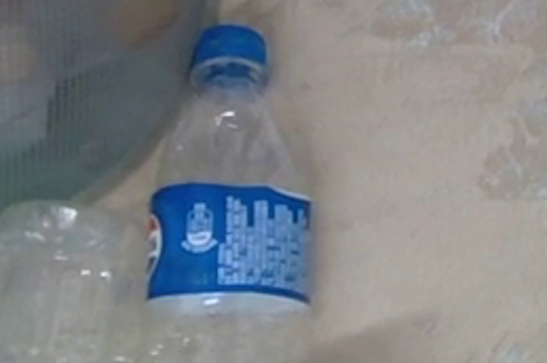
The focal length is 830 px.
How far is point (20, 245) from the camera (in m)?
0.30
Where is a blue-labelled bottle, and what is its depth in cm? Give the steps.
Position in the image: (231, 245)
Opposite edges: (151, 228), (309, 233)
Size in the image = sqrt((309 - 151)^2 + (233 - 228)^2) = 158 px
Real size ≈ 5.9 cm
Depth = focal length * real size / size in the image = 830 * 5.9 / 158 = 31.0 cm
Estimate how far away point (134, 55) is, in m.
0.31
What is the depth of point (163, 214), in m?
0.31
